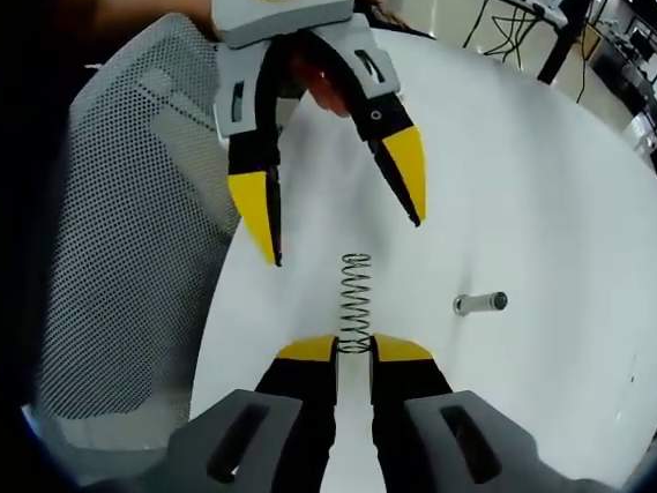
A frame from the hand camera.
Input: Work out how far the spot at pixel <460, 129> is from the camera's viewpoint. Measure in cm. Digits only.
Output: 21
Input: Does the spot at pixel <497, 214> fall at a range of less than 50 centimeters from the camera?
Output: Yes.
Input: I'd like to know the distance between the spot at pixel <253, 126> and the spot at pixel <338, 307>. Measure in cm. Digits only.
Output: 14
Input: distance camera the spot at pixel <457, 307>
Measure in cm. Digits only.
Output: 17
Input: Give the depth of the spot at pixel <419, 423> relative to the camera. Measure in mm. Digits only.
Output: 44
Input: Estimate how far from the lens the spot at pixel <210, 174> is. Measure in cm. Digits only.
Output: 21
